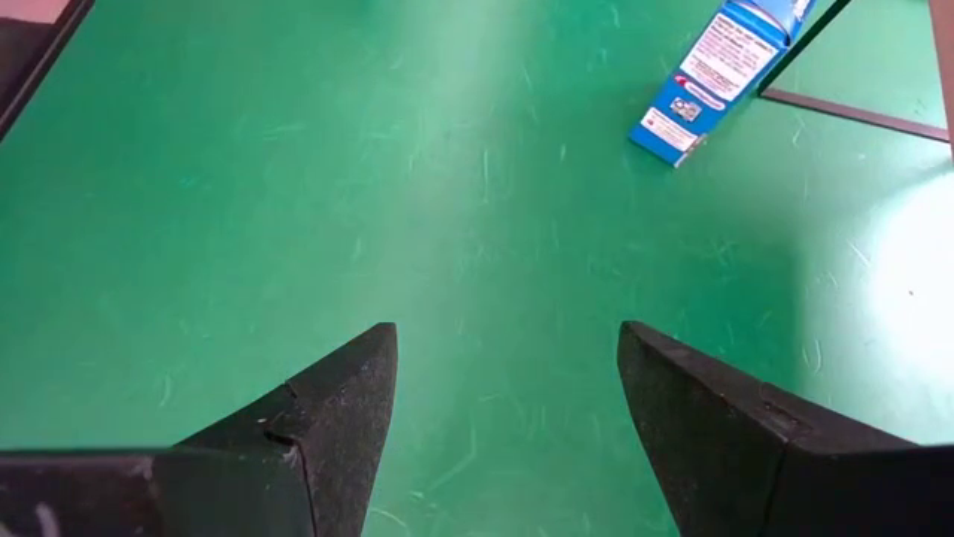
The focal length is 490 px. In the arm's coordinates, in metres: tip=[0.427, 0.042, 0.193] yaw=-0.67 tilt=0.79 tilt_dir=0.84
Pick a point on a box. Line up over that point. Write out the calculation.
Box: at (753, 29)
Going straight down, the gripper lands at: (471, 433)
Offset right in the picture ≈ 0.134 m
Offset up in the picture ≈ 0.185 m
Picture right, in the arm's axes = (cos(yaw), sin(yaw)) = (cos(-0.67), sin(-0.67)) = (0.784, -0.621)
Picture up, in the arm's axes = (-sin(yaw), cos(yaw)) = (0.621, 0.784)
Move = offset right × picture right + offset up × picture up = 0.134 × (0.784, -0.621) + 0.185 × (0.621, 0.784) = (0.220, 0.062) m
New position = tip + move = (0.427, 0.042) + (0.220, 0.062) = (0.647, 0.104) m
Distance to move = √(0.220² + 0.062²) = 0.229 m
Lined up before moving (within 0.02 m)? 0.229 ≥ 0.02, so no
